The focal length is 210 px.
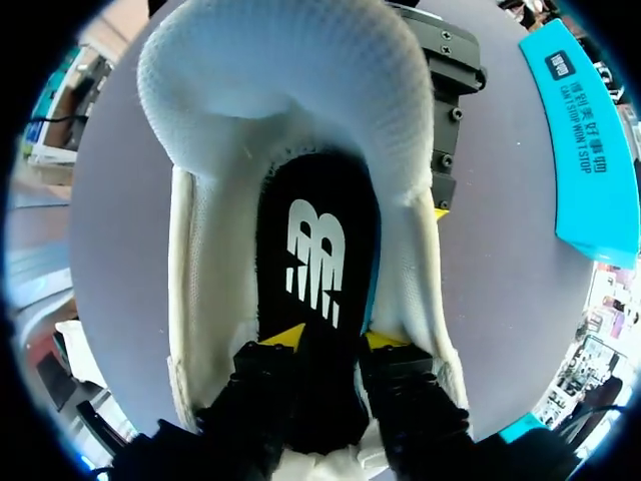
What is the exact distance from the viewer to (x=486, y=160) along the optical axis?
0.134 meters

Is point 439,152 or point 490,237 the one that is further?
point 490,237

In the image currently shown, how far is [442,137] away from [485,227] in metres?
0.116

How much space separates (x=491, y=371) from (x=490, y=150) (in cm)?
23.9

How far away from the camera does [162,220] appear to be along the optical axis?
0.395 ft

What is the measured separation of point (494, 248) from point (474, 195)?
50mm

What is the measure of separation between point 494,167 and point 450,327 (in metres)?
0.143

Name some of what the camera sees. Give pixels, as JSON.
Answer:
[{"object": "black insole", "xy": [315, 251]}]

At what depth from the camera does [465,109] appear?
5.01 inches

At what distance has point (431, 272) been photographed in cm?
6.9

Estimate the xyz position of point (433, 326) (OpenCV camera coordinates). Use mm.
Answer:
(39, 31, 72)

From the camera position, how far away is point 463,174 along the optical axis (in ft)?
0.439

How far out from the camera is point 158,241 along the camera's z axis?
0.399ft

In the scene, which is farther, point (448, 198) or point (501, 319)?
point (501, 319)

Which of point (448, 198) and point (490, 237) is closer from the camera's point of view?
point (448, 198)

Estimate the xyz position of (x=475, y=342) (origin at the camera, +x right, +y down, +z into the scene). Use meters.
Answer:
(0.135, 0.092, 0.154)

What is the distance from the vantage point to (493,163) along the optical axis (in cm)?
13.5

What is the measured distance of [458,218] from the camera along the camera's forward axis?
13.7 cm
